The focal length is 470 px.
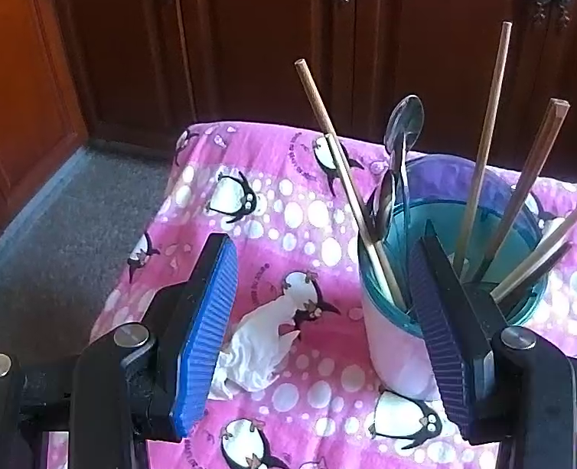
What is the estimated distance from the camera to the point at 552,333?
345mm

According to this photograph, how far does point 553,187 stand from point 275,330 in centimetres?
28.0

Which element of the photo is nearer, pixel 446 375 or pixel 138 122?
pixel 446 375

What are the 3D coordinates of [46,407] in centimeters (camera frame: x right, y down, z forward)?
(-4.4, 3.3, 7.4)

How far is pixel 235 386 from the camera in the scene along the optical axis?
1.095 feet

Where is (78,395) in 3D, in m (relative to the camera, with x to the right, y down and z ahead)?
(-0.035, 0.029, 0.071)

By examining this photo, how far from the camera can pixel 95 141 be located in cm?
134.6

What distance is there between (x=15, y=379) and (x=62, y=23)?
1.261 m

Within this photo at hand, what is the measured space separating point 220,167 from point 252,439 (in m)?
0.265

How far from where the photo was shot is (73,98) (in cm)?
121.4

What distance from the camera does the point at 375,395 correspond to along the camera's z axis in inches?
13.03

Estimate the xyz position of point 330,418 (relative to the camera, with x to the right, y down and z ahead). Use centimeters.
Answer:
(2.7, 13.3, 32.0)

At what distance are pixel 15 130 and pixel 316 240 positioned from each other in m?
0.977

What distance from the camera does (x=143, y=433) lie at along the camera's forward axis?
0.248 ft

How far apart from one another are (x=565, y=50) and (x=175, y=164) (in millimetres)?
791

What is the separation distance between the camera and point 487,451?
0.289m

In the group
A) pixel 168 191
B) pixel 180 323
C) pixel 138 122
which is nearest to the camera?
pixel 180 323

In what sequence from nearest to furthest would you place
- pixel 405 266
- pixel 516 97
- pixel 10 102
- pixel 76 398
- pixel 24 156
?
pixel 76 398, pixel 405 266, pixel 516 97, pixel 10 102, pixel 24 156

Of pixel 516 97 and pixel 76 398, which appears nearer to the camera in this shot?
pixel 76 398

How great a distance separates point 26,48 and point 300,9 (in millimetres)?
695

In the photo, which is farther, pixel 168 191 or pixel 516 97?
pixel 516 97

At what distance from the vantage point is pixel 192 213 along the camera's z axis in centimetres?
45.2

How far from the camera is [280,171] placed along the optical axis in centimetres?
44.6
